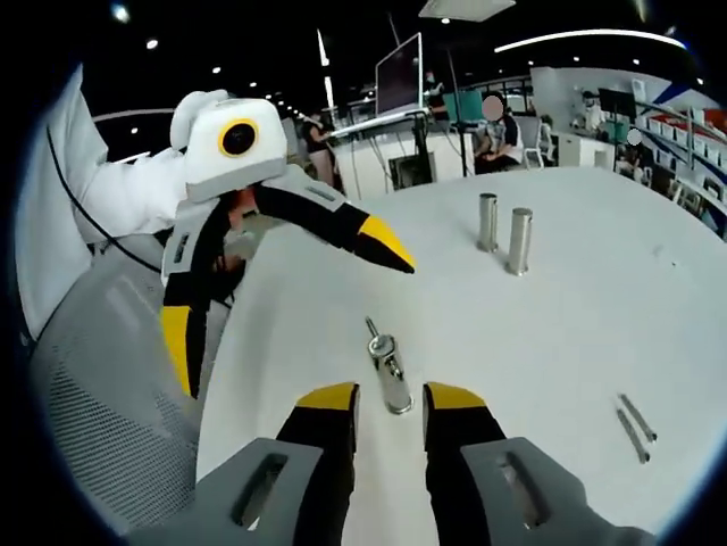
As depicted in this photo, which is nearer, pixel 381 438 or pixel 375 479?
pixel 375 479

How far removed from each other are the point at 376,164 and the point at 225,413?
1.986 metres

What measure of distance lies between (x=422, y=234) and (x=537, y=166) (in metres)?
2.415

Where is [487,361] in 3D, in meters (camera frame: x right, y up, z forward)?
(0.075, -0.057, 0.148)

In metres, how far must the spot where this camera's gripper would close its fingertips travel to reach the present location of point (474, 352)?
0.072

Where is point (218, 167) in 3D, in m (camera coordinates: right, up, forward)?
(-0.103, 0.071, 0.118)

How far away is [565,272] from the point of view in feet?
0.645

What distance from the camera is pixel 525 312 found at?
6.82 inches

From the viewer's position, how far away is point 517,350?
0.483 feet

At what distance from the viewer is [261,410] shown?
5.70 inches

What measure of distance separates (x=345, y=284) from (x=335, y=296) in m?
0.020

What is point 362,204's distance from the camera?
0.477 meters

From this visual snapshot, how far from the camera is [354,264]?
287mm

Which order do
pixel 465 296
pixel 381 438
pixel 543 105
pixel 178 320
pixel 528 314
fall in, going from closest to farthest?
pixel 178 320 < pixel 381 438 < pixel 528 314 < pixel 465 296 < pixel 543 105

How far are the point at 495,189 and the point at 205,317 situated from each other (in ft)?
1.657

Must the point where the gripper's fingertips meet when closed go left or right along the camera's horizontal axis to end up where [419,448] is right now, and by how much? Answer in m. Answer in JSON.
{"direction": "right", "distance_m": 0.019}

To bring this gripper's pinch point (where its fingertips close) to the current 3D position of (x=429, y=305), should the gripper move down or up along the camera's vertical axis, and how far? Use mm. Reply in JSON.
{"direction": "up", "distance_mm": 38}

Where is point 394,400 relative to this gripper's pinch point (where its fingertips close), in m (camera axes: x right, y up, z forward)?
(0.005, -0.011, 0.004)

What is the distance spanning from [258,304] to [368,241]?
0.176m

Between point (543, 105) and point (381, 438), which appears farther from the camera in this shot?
point (543, 105)

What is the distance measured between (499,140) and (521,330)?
234.0cm

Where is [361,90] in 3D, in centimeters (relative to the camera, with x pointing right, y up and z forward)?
(-34.8, 381.5, 381.8)

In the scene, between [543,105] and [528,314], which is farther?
[543,105]

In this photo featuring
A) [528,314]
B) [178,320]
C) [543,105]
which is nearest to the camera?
[178,320]

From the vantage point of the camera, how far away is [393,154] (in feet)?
5.759

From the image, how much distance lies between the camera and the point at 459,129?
4.926ft

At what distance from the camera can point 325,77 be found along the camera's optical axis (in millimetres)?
3577
